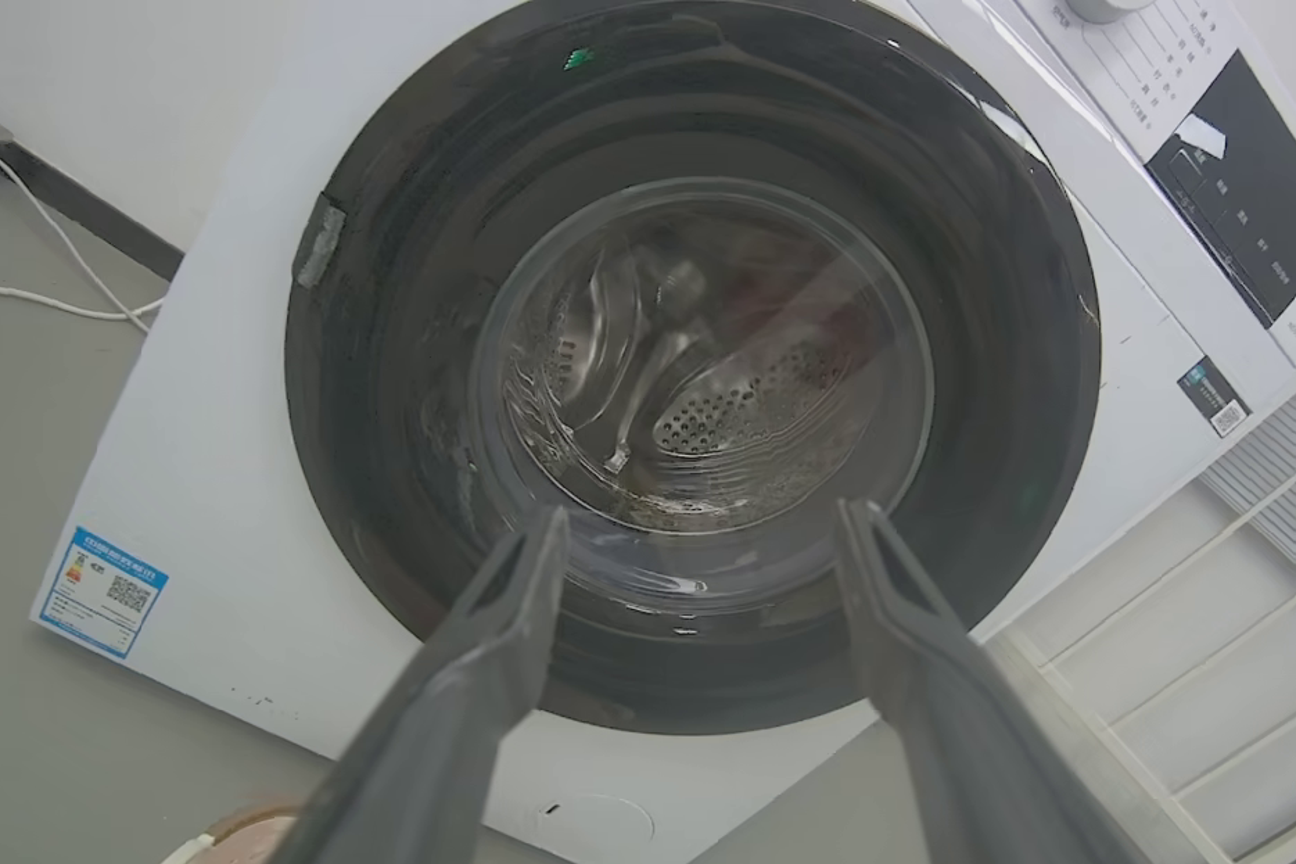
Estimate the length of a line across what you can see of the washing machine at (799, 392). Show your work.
Real span ≈ 62.3 cm
Edge pixels: (240, 142), (1117, 535)
Span in pixels = √((1117 − 240)² + (535 − 142)²) = 961 px
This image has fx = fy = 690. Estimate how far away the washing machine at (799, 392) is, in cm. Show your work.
Distance from the camera = focal length × real span ÷ span in pixels = 690 × 62.3 ÷ 961 = 44.7 cm
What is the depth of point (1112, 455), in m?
0.481
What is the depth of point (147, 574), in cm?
49.6
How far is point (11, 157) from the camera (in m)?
0.879
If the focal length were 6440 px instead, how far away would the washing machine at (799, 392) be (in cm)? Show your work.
Distance from the camera = focal length × real span ÷ span in pixels = 6440 × 62.3 ÷ 961 = 417.5 cm
